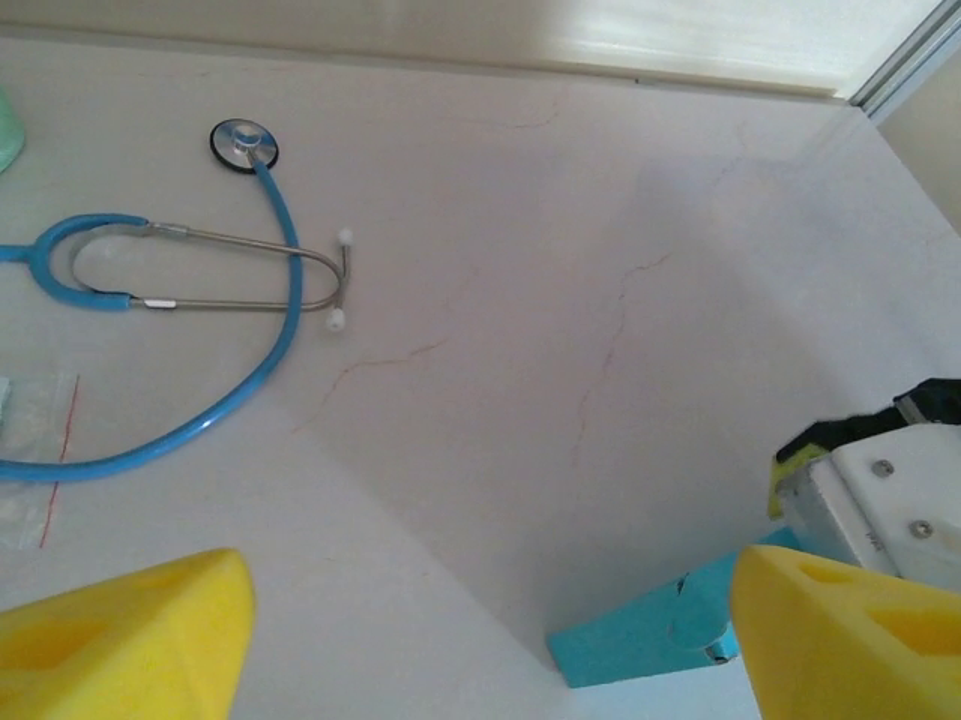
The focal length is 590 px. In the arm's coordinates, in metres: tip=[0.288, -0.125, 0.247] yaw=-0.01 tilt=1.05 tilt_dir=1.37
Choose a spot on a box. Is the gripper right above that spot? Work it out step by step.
Box: at (646, 638)
Where the gripper would land: (347, 682)
Gap right in the picture ≈ 0.110 m
Gap up in the picture ≈ 0.012 m
Picture right, in the arm's axes = (cos(yaw), sin(yaw)) = (cos(-0.01), sin(-0.01)) = (1.000, -0.010)
Picture up, in the arm's axes = (-sin(yaw), cos(yaw)) = (0.010, 1.000)
Move = gap right · picture right + gap up · picture up = 0.110 · (1.000, -0.010) + 0.012 · (0.010, 1.000) = (0.110, 0.011) m
Target = tip + move = (0.288, -0.125) + (0.110, 0.011) = (0.398, -0.114) m
Length of the move = √(0.110² + 0.011²) = 0.111 m
Lined up (within 0.02 m)? 0.111 ≥ 0.02, so no
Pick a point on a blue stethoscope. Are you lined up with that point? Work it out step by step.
Blue stethoscope: at (295, 270)
Where the gripper would land: (347, 682)
Gap right in the picture ≈ -0.061 m
Gap up in the picture ≈ 0.231 m
Picture right, in the arm's axes = (cos(yaw), sin(yaw)) = (cos(-0.01), sin(-0.01)) = (1.000, -0.010)
Picture up, in the arm's axes = (-sin(yaw), cos(yaw)) = (0.010, 1.000)
Move = gap right · picture right + gap up · picture up = -0.061 · (1.000, -0.010) + 0.231 · (0.010, 1.000) = (-0.059, 0.232) m
Target = tip + move = (0.288, -0.125) + (-0.059, 0.232) = (0.229, 0.107) m
Length of the move = √((-0.059)² + 0.232²) = 0.239 m
Lined up (within 0.02 m)? 0.239 ≥ 0.02, so no
